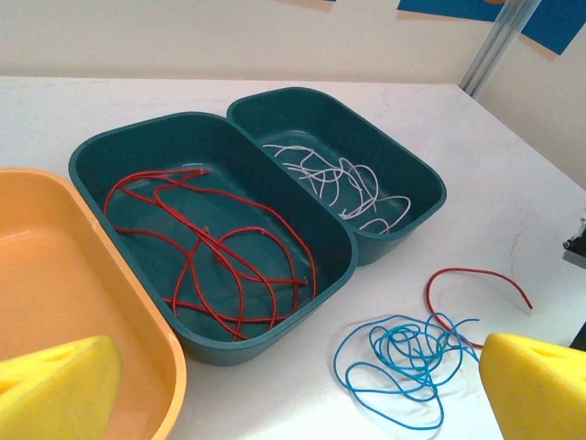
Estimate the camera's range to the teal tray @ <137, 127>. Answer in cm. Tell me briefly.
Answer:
The teal tray @ <137, 127> lies at roughly 34.1 cm from the camera.
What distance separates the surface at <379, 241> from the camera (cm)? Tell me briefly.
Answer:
In this image, the depth of the surface at <379, 241> is roughly 31.9 cm.
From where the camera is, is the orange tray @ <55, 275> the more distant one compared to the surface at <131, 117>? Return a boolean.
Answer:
False
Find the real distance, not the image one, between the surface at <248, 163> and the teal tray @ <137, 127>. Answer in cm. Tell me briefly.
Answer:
Measured in 3D, the distance from the surface at <248, 163> to the teal tray @ <137, 127> is 11.1 cm.
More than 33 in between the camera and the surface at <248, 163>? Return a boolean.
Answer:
False
